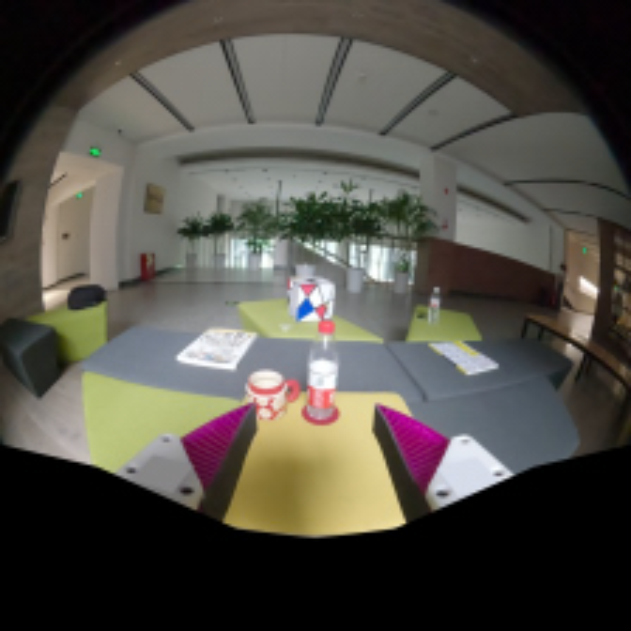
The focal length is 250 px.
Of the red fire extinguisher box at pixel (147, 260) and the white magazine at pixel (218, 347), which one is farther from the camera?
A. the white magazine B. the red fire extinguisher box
B. the red fire extinguisher box
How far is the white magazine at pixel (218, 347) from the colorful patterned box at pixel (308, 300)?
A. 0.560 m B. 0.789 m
A. 0.560 m
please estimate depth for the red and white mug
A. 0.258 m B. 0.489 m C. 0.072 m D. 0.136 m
B. 0.489 m
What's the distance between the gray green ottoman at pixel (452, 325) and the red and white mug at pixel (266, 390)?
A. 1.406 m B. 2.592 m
A. 1.406 m
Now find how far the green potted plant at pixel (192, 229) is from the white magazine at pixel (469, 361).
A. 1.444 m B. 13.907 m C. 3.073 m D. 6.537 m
D. 6.537 m
